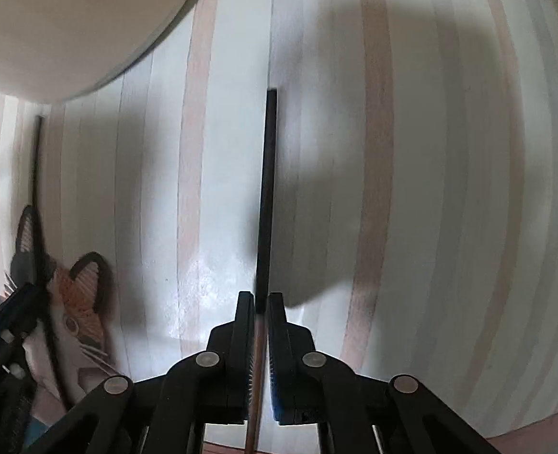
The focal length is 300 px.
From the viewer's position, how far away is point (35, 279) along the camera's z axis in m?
0.15

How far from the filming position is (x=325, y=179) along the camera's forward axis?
4.82 inches

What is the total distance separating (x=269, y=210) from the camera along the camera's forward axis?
0.13m

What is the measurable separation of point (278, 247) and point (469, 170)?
0.321ft

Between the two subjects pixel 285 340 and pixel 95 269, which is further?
pixel 95 269

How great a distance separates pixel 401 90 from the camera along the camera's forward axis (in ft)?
0.37

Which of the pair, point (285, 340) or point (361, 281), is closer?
point (285, 340)

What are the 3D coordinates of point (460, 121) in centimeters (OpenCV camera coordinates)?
(8.6, -4.9, 11.3)

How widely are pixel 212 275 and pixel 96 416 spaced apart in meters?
0.09

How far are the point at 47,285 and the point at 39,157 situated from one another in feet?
0.28

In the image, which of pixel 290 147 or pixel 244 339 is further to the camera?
pixel 290 147

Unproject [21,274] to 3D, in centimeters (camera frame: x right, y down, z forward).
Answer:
(-18.3, 3.5, 14.8)

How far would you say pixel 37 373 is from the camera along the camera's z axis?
163 mm

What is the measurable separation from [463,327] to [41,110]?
278mm

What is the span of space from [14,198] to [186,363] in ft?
0.59

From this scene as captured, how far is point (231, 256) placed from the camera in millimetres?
131

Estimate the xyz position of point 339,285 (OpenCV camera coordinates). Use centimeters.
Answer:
(2.8, 2.6, 12.9)

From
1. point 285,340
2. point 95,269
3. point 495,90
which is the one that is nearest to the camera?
point 285,340

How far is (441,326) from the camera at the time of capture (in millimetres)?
128

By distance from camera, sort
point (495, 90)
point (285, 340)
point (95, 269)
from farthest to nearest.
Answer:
point (95, 269) → point (495, 90) → point (285, 340)

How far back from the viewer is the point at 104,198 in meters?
0.13

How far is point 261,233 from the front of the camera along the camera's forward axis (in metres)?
0.13

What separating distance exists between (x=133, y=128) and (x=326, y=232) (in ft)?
0.34
